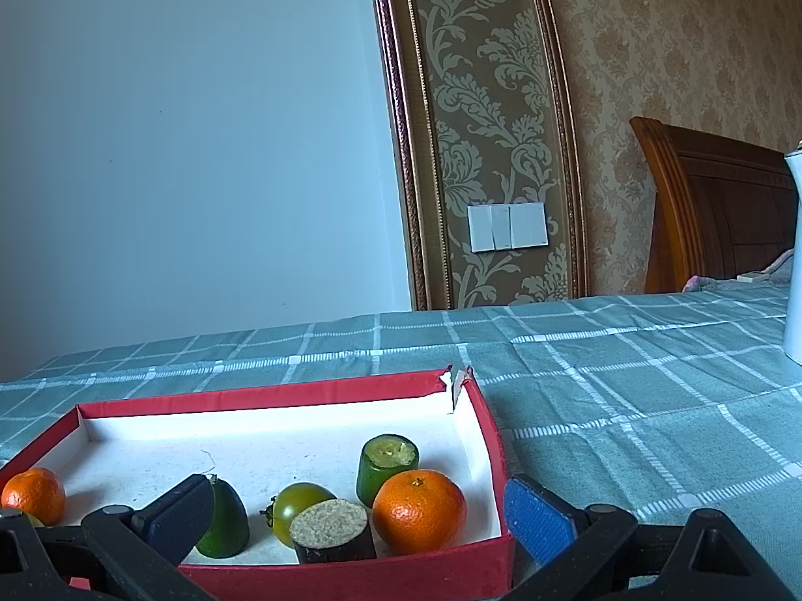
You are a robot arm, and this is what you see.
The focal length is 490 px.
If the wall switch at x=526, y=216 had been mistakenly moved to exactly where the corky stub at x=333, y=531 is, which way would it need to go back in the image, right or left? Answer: Right
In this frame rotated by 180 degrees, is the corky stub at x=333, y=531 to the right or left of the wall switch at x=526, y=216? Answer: Right
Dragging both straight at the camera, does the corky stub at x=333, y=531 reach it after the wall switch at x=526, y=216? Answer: No
